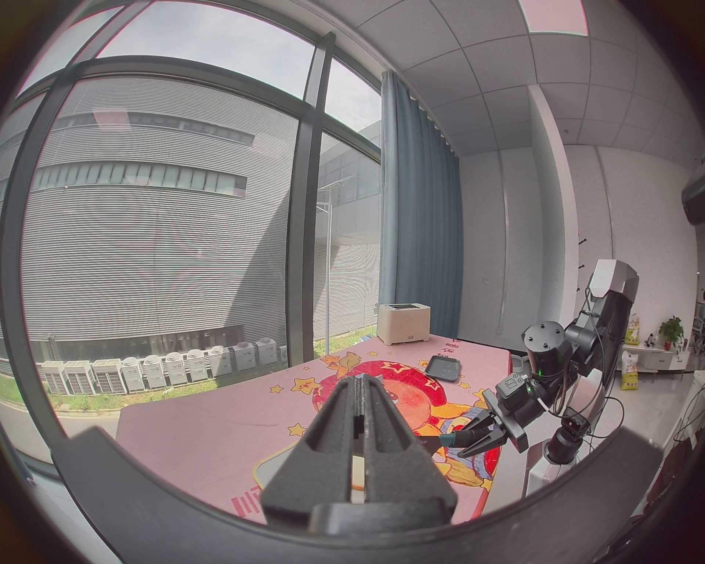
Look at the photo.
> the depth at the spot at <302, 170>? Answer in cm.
87.6 centimetres
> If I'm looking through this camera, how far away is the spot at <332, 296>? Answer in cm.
122.7 centimetres
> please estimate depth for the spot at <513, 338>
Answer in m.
2.071 metres
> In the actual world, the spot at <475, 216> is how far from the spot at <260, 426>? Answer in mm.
3088 millimetres
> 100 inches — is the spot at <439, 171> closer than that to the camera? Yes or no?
yes
